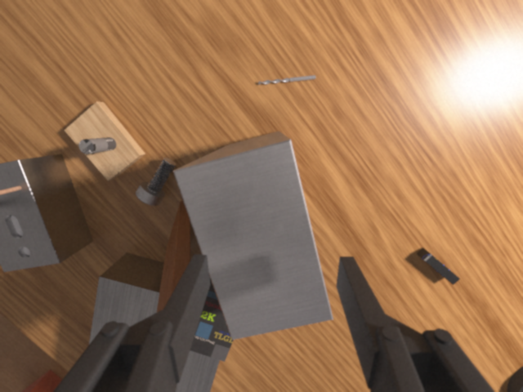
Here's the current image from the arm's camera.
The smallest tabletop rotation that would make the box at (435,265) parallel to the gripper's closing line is 40°.
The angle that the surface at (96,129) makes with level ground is 0°.
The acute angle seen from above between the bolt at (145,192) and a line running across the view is 55°.
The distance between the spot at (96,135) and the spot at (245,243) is 26 centimetres.
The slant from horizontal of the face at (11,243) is 0°.
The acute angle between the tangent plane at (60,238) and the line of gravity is 0°.
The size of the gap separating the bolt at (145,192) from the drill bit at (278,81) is 13 centimetres.
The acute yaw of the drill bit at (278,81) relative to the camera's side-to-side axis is 5°.
